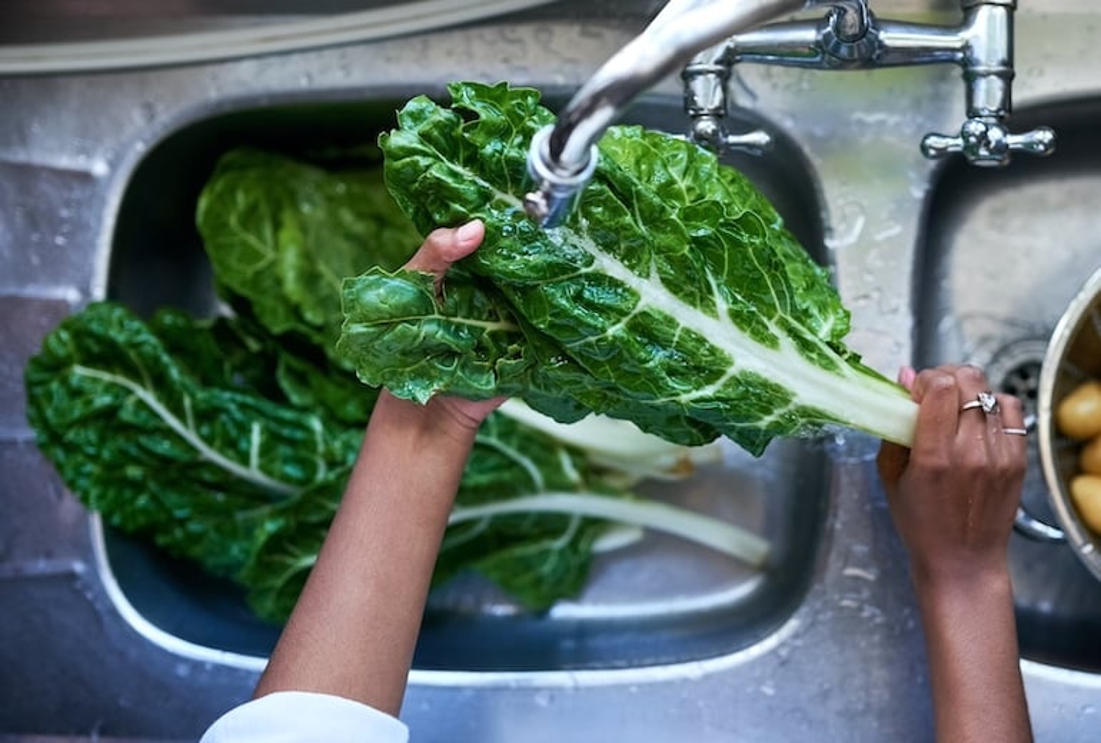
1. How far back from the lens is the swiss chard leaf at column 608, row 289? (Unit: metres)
The depth is 0.693 metres.
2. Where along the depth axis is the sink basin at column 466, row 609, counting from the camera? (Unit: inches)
It's 38.9 inches away.
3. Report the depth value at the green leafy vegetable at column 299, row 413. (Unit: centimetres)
Somewhere near 91.0 centimetres.
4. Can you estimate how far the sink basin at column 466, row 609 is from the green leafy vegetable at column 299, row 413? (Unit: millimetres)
About 178 millimetres apart.
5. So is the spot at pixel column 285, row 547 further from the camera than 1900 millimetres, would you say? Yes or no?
No.
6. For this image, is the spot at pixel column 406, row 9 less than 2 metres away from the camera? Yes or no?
Yes.
